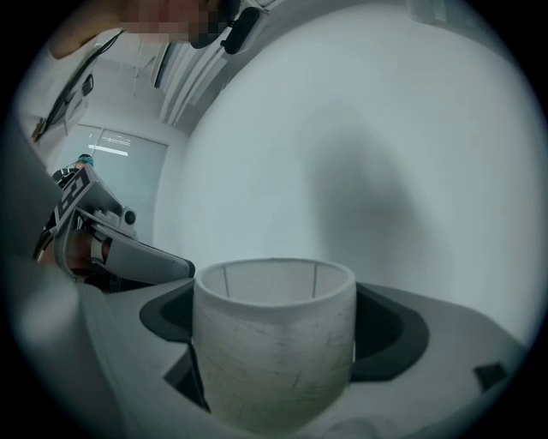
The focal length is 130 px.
| distance from point <214, 225> to point <175, 134> (centimeters) | 216.0 |
| 3D dist point <218, 159> to point <343, 104> (centimeters) | 70.6 |
| point <281, 111> / point <205, 127> distance (centimeters) | 117.6 |
| sensor-to-point <214, 225> distance (centimeters) | 65.9 |
| range to point <281, 111> (centimeters) | 41.7 |
| point <218, 159> depth estimate (centimeters) | 72.2 |
